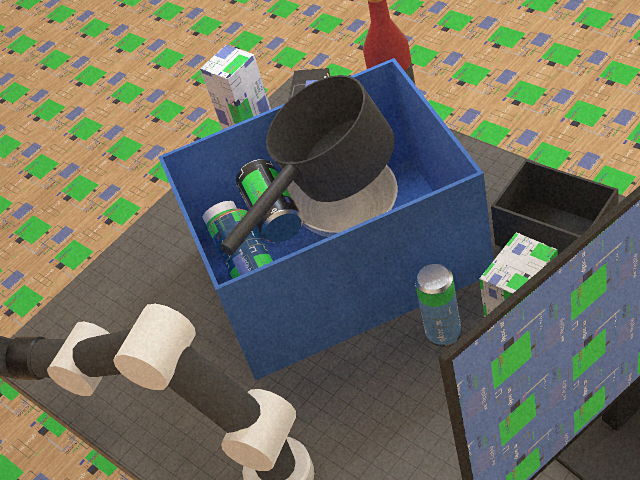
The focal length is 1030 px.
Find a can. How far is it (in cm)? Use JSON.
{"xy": [280, 212], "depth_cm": 148.8}
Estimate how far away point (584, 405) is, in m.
1.21
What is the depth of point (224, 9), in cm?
362.4
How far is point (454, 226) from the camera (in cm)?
146.8
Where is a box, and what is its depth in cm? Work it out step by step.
Pixel: (235, 86)
Edge pixels: (209, 92), (259, 74)
Span in the image = √((259 − 209)² + (92 − 74)²) = 53 px
True span ≈ 9.1 cm
Distance from the camera = focal length × true span / span in the image = 1030 × 9.1 / 53 = 176.8 cm
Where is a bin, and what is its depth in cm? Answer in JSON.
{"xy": [549, 206], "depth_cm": 164.0}
